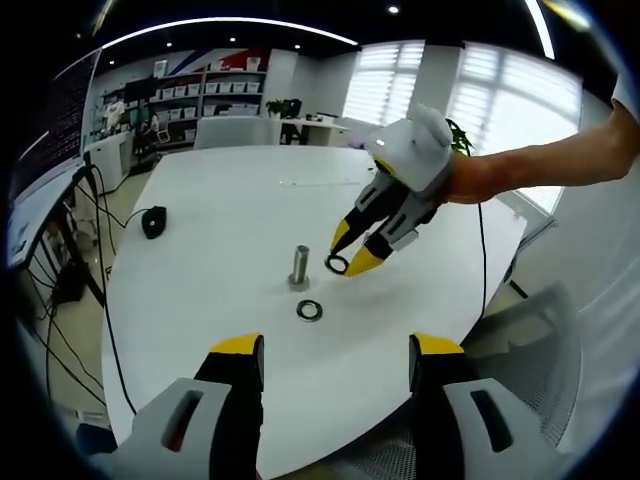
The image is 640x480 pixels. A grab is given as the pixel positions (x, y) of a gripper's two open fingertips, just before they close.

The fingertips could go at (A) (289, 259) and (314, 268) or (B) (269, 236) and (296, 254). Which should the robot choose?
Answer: A

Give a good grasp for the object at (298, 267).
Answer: [[283, 262], [317, 269]]

